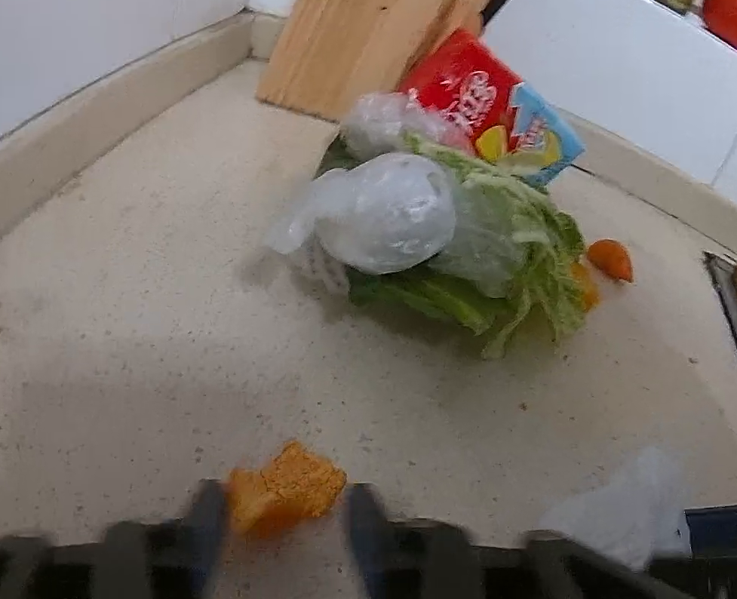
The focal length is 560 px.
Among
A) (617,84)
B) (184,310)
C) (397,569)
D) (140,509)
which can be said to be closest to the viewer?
(397,569)

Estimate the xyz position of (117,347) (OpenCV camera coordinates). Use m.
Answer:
(-0.097, 0.017, 0.203)

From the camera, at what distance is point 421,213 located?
0.610 feet

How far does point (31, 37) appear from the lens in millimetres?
217

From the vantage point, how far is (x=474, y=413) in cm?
22.7

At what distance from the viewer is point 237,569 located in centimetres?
15.4

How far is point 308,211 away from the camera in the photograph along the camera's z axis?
0.20 metres

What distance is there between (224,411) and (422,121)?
183 millimetres

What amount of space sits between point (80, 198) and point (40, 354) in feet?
0.36

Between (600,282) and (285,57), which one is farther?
(285,57)

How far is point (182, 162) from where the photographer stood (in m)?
0.31

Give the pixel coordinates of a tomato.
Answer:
(736, 13)

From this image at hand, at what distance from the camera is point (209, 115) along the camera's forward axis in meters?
0.36

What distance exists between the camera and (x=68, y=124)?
258 mm

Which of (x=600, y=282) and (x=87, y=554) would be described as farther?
(x=600, y=282)

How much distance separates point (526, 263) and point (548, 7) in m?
0.29

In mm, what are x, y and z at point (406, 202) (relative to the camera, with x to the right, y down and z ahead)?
(13, -32, 185)

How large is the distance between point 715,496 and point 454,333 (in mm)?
159
